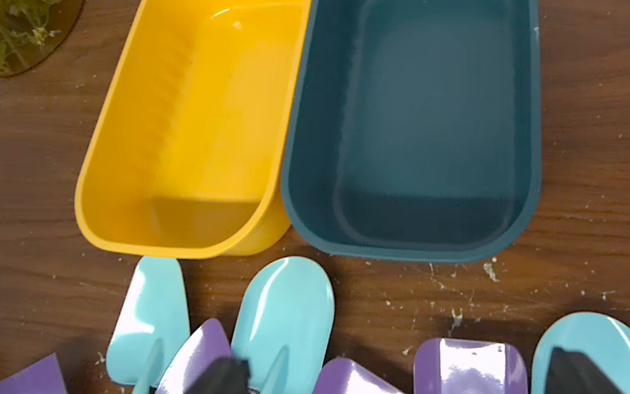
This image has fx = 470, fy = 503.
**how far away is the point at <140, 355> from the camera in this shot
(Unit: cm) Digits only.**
40

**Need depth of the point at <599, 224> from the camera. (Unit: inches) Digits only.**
12

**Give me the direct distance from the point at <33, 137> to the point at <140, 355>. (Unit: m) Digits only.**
0.27

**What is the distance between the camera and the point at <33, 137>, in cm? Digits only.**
53

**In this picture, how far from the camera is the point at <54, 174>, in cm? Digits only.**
50

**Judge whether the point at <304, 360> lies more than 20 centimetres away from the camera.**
Yes.

